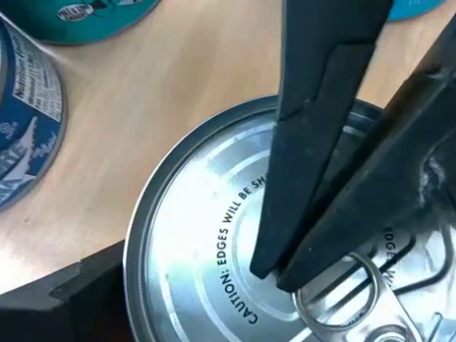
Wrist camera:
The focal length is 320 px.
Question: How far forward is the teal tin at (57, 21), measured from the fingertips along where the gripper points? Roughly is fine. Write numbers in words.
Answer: Five centimetres.

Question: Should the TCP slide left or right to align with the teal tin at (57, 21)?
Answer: Left.

